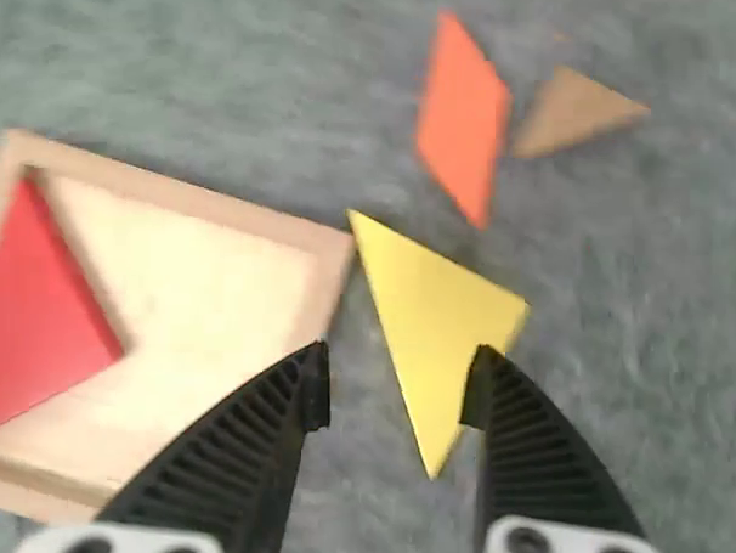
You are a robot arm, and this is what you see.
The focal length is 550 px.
How far does the camera sit from the orange parallelogram at [463, 113]? Answer in a sentence.
That's 186 mm.
Where along the depth axis is the surface at [661, 207], counting from the camera? Tell me briefly.
195 mm from the camera.
Camera distance of the yellow triangle at [437, 317]? Tell me briefly.
186 mm or so.
Say the depth of the surface at [64, 253]. Tell me briefly.
Around 185 mm.
How far is the brown triangle at [570, 111] from me, looking through this camera? Tell me briefly.
Maybe 192 mm.
Checking: how far is the surface at [135, 38] from my camera right now? Tell me briefly.
Close to 189 mm.
is the surface at [674, 39] closer than 140 mm to the camera
(Y/N)
N
